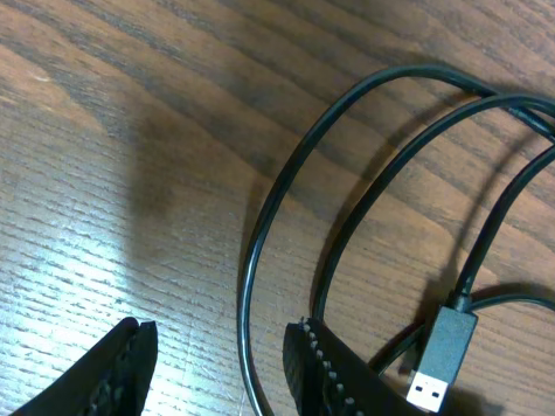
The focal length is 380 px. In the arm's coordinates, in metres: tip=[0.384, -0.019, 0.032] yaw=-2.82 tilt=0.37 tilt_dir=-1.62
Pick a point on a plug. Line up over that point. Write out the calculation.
Plug: pixel (451, 332)
Spot straight below the gripper: (203, 287)
Error right in the picture ~ 0.091 m
Error up in the picture ~ -0.018 m
Picture right, in the arm's axes = (cos(yaw), sin(yaw)) = (cos(-2.82), sin(-2.82)) = (-0.949, -0.316)
Picture up, in the arm's axes = (-sin(yaw), cos(yaw)) = (0.316, -0.949)
Move = error right * picture right + error up * picture up = 0.091 * (-0.949, -0.316) + (-0.018) * (0.316, -0.949) = (-0.092, -0.012) m
Target = tip + move = (0.384, -0.019) + (-0.092, -0.012) = (0.292, -0.031) m
Length of the move = sqrt((-0.092)**2 + (-0.012)**2) = 0.093 m
Lined up to begin with (within 0.02 m)? 0.093 >= 0.02, so no
